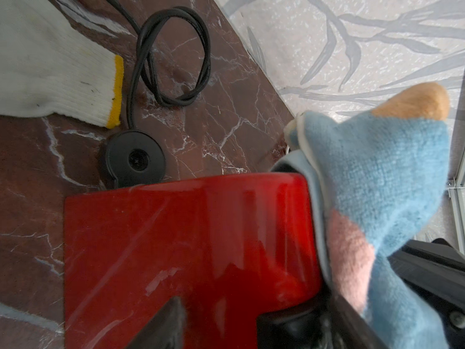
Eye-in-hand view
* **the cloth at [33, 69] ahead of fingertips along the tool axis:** 12 centimeters.
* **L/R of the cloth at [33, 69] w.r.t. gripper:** Left.
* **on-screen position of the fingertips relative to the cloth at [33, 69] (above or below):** Below.
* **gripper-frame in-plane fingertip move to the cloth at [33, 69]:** 17 centimeters left; 9 centimeters up.
